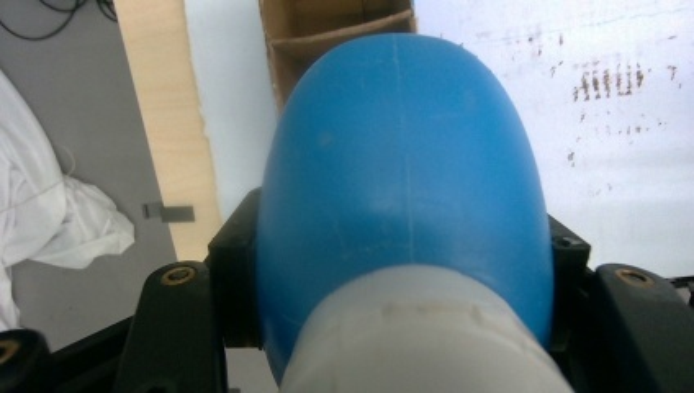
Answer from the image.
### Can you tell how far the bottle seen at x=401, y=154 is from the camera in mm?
68mm

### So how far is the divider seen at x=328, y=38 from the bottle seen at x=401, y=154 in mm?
194mm

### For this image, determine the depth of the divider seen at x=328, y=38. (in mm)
235mm

